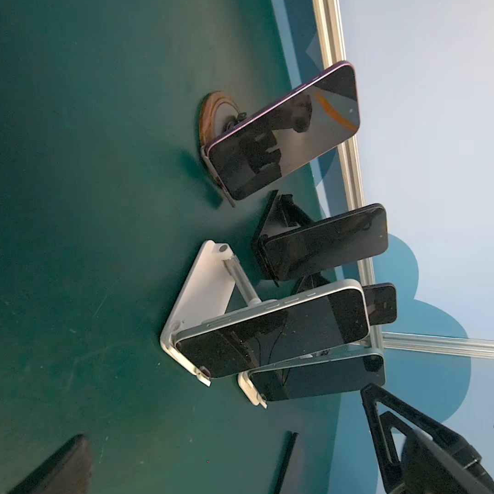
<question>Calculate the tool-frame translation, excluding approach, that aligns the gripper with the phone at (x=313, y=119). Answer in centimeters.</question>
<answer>right 5.8cm, up 6.6cm</answer>
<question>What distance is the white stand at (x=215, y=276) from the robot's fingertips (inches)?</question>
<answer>about 8.0in</answer>
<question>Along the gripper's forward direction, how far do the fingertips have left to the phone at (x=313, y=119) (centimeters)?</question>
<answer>about 23.2cm</answer>
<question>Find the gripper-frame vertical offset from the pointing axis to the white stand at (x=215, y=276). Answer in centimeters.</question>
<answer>down 6.0cm</answer>
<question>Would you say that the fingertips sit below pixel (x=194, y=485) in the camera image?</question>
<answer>no</answer>
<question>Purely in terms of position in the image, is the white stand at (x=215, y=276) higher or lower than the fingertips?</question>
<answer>higher</answer>
